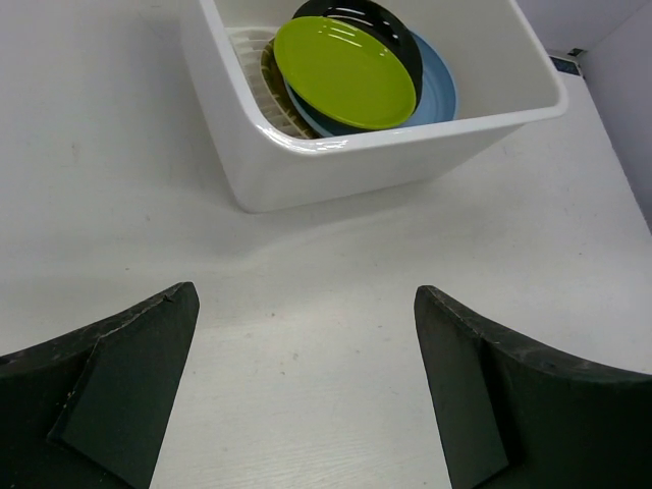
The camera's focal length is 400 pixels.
quick q: the spot at pixel x=351, y=384 farther from cam than the spot at pixel x=476, y=207? Answer yes or no. No.
quick q: the spot at pixel x=381, y=226 farther from cam than the spot at pixel x=184, y=164? Answer yes or no. Yes.
quick q: the spot at pixel x=237, y=160 farther from cam than the spot at pixel x=315, y=273? Answer yes or no. No.
distance camera the spot at pixel x=359, y=105
(Unit: centimeters) 39.1 centimeters.
